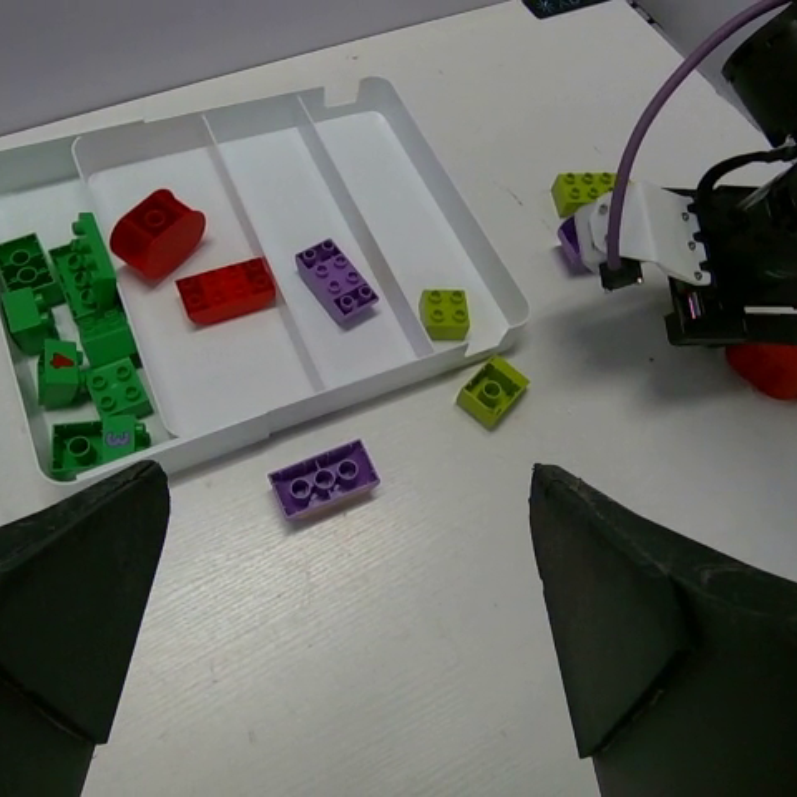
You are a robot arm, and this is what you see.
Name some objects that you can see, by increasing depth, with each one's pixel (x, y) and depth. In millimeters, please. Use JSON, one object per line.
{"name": "green toy brick", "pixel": [80, 447], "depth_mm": 404}
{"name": "green toy brick", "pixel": [58, 367], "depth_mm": 417}
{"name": "green toy brick", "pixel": [117, 387], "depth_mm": 417}
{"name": "green toy brick", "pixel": [107, 337], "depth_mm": 417}
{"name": "green toy brick", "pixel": [29, 321], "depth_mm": 418}
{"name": "purple toy brick", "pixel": [326, 480], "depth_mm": 422}
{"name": "green toy brick", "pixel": [88, 244], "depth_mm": 433}
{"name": "red toy brick", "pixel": [160, 233], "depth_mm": 447}
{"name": "green toy brick", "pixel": [495, 389], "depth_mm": 457}
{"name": "red toy brick", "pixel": [244, 288], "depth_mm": 458}
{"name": "green toy brick", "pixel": [75, 273], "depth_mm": 460}
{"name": "purple toy brick", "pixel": [341, 289], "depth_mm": 468}
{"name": "green toy brick", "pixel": [444, 314], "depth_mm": 468}

